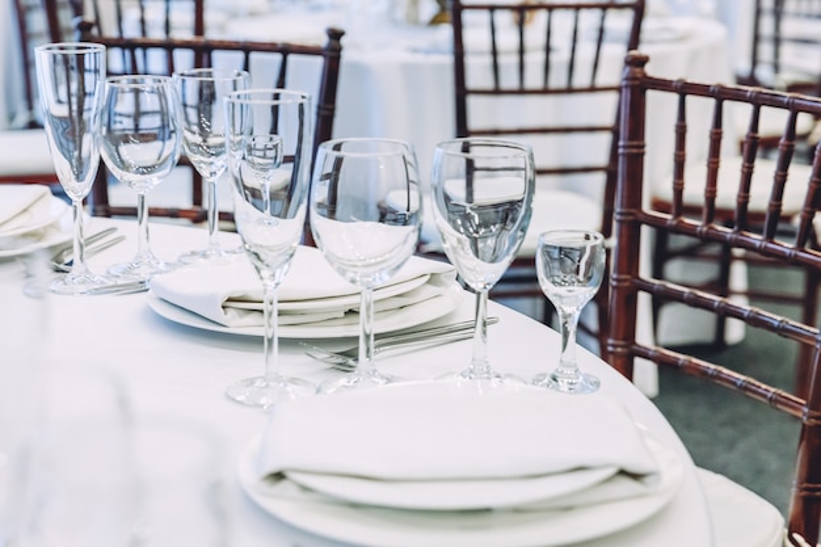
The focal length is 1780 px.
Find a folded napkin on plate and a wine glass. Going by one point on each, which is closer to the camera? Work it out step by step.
Folded napkin on plate: pixel (451, 434), depth ≈ 109.4 cm
Wine glass: pixel (270, 210), depth ≈ 127.2 cm
Compare the depths: 109.4 < 127.2
Answer: folded napkin on plate
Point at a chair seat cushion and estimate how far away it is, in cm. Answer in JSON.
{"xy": [539, 219], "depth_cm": 276.1}
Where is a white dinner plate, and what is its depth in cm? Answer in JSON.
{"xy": [451, 489], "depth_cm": 104.9}
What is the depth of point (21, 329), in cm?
84.0
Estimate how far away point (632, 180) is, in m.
1.727
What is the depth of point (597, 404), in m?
1.147
